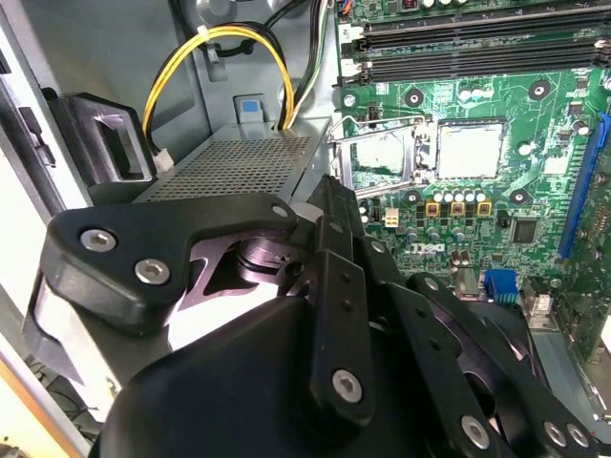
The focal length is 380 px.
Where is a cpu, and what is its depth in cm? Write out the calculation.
Position in the image: (470, 149)
Edge pixels: (438, 152), (500, 151)
Apparent size = √((500 − 438)² + (152 − 151)²) = 62 px
True size ≈ 4.0 cm
Depth = focal length × true size / apparent size = 380 × 4.0 / 62 = 24.5 cm
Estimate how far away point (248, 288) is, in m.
0.11
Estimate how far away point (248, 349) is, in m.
0.07
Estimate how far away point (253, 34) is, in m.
0.20
